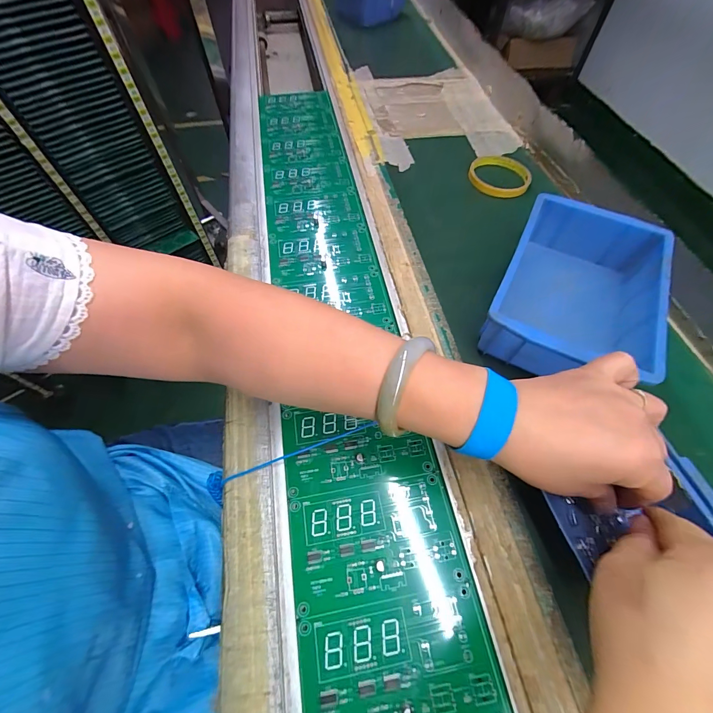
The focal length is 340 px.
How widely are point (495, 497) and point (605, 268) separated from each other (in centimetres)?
29.6

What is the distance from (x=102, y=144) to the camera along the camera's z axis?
0.633m

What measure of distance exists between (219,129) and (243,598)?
2.671 meters

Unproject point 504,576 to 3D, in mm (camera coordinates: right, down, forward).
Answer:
(102, 151, 230)

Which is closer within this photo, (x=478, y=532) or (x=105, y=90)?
(x=478, y=532)

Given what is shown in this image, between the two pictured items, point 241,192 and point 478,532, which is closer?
point 478,532

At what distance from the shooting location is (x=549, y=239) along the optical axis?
394mm

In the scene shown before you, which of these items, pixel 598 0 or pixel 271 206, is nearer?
pixel 271 206

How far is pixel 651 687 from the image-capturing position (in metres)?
0.129

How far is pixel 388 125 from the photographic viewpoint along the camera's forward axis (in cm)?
55.0

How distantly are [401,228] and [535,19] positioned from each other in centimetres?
222.9

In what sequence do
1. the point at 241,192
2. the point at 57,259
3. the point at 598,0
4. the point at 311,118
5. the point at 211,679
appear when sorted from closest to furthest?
the point at 57,259 < the point at 211,679 < the point at 241,192 < the point at 311,118 < the point at 598,0

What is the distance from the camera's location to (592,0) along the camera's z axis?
5.769 ft

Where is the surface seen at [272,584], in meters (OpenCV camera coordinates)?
(-0.057, 0.154, 0.227)

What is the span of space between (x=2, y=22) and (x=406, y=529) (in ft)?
2.943

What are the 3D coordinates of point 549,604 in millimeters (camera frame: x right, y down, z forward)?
(127, 163, 221)

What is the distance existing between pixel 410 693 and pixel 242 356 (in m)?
0.234

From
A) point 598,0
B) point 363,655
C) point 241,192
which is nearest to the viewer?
point 363,655

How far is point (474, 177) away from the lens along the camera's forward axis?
0.473m

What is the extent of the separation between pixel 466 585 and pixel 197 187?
153.1 centimetres

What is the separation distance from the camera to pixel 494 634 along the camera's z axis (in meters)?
0.220

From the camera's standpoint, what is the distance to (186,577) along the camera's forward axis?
31.6cm

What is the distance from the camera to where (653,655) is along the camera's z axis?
0.438 ft
